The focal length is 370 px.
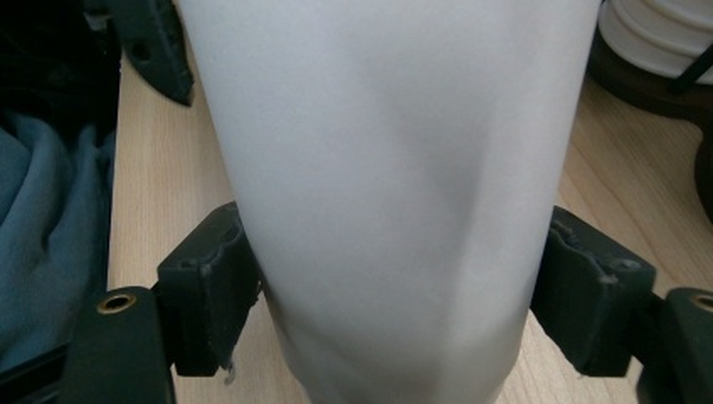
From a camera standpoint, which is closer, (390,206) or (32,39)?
(390,206)

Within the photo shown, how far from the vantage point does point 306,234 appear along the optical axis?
6.1 cm

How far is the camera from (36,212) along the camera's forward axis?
0.632 ft

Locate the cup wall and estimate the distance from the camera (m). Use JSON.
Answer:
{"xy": [387, 184], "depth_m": 0.053}

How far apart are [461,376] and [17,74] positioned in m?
0.312

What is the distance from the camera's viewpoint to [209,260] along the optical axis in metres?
0.069

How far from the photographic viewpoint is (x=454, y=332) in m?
0.069

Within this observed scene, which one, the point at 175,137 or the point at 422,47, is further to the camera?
the point at 175,137

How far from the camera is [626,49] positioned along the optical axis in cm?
17.7

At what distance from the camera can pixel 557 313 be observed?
3.07 inches

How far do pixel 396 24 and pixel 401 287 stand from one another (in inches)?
1.61

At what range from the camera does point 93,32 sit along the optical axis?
266mm

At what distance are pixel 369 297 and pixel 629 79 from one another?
0.635ft

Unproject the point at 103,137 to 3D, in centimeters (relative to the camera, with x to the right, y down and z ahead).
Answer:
(-17.8, -4.7, 25.7)

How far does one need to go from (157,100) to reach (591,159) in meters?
0.255

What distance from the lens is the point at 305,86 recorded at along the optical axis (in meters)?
0.048

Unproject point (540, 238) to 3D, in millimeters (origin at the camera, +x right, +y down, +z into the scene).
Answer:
(36, 7, 70)

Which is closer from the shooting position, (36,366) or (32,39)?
(36,366)
